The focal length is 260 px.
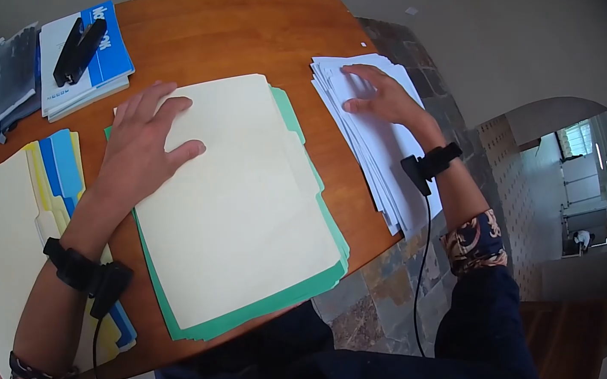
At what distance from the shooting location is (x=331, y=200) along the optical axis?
1.254 feet

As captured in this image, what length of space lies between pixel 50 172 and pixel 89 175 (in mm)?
63

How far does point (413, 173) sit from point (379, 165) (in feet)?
0.196

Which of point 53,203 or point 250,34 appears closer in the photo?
point 53,203

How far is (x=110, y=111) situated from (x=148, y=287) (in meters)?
0.237

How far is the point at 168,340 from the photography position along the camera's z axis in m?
0.241

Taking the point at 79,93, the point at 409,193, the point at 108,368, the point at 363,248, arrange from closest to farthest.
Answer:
the point at 108,368
the point at 79,93
the point at 363,248
the point at 409,193

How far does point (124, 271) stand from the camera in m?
0.229

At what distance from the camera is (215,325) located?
26.7cm

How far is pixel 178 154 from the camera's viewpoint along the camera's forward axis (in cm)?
27.6

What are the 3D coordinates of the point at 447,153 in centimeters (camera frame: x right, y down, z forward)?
(21.9, -5.6, 35.1)

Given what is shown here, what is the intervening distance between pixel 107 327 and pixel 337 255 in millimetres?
313

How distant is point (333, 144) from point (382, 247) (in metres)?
0.182

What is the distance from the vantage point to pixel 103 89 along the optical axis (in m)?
0.260

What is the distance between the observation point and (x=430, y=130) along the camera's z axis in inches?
14.15

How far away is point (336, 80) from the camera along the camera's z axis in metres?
0.441

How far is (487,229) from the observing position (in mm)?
308

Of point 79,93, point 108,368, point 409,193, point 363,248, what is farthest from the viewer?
point 409,193

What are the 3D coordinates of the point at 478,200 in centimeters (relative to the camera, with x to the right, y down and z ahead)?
(26.8, 1.3, 33.5)

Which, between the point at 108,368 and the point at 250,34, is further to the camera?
the point at 250,34

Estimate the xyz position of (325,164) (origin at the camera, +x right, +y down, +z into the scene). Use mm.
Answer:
(34, -38, 394)

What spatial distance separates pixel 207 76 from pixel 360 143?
265mm

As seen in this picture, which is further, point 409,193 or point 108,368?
point 409,193
